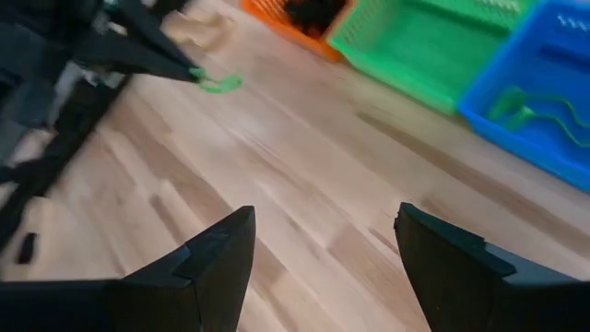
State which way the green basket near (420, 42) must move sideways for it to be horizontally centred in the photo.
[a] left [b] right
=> a
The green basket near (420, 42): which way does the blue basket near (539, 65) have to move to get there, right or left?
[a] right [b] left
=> b
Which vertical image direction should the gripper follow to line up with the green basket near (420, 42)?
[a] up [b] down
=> a
